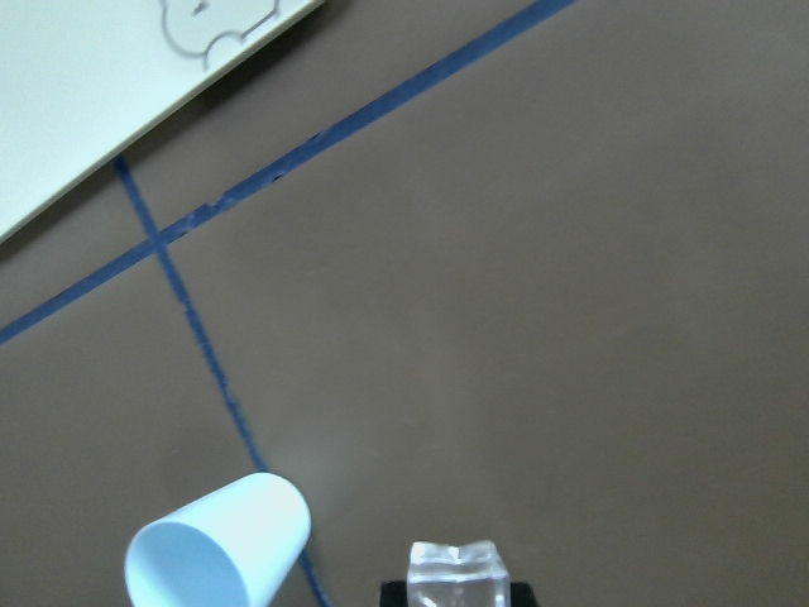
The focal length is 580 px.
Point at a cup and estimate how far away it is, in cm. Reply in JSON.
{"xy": [243, 549], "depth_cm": 29.5}
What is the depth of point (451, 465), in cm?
33.1
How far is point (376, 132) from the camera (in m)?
0.32
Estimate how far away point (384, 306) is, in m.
0.33
